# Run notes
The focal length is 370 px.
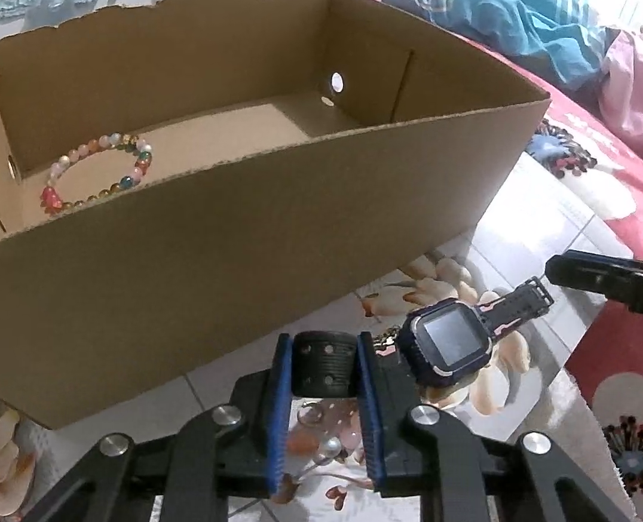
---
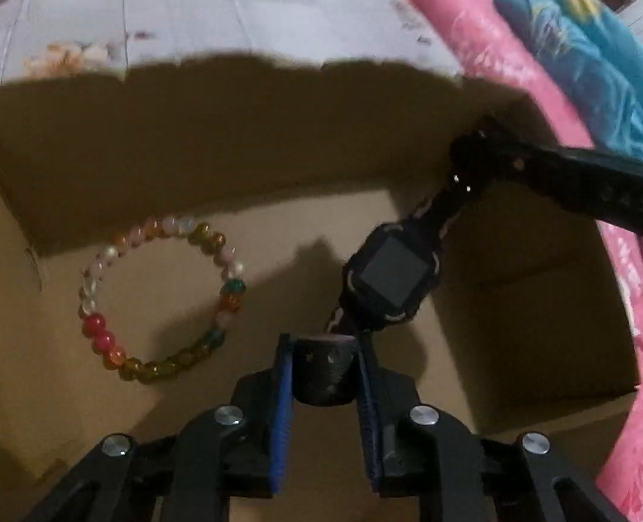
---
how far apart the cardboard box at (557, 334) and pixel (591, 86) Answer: 51.0 cm.
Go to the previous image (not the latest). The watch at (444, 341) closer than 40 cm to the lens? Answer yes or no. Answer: Yes.
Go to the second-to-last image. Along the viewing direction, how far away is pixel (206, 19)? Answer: 23.4 cm.
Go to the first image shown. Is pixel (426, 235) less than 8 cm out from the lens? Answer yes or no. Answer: No.
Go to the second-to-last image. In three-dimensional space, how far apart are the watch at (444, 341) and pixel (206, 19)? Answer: 28.3 cm.
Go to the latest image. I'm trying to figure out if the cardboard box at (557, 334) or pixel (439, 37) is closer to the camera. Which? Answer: The cardboard box at (557, 334).
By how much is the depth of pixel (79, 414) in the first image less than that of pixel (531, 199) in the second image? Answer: 9.3 cm.
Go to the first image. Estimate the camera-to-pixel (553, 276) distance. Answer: 19.4 cm.
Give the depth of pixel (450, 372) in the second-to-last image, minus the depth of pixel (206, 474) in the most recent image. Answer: 10.1 cm.
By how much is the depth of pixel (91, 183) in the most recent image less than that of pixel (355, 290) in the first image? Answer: 6.3 cm.
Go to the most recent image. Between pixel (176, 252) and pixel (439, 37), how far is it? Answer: 39.6 cm.
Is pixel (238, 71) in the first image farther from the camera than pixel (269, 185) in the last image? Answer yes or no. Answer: Yes.
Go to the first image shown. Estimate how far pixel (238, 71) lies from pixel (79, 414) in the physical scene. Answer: 28.6 cm.
